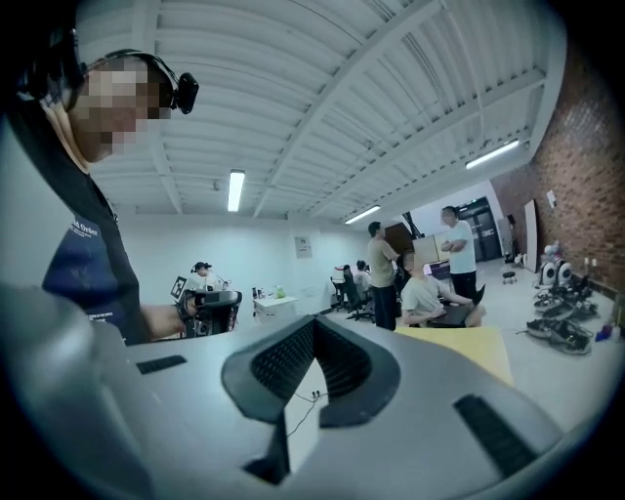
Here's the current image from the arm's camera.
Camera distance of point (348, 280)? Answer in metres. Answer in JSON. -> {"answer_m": 2.80}
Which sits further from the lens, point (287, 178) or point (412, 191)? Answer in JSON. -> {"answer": "point (412, 191)"}
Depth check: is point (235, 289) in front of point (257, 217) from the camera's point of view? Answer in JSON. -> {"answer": true}
